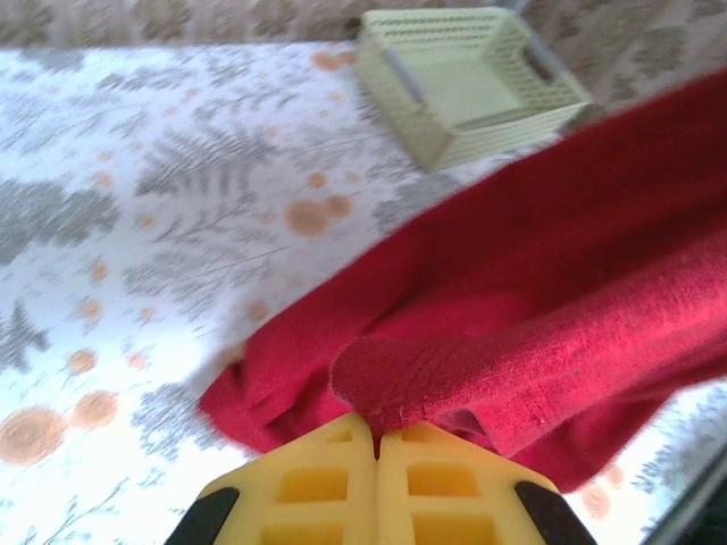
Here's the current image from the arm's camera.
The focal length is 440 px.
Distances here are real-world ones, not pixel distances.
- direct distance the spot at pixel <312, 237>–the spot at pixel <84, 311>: 8.3 inches
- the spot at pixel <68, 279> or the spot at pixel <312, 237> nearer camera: the spot at pixel <68, 279>
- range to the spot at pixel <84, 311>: 13.8 inches
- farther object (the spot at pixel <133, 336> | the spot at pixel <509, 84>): the spot at pixel <509, 84>
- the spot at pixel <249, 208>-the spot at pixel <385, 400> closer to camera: the spot at pixel <385, 400>
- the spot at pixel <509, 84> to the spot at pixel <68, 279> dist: 26.6 inches
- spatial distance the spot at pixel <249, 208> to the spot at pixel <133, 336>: 6.5 inches
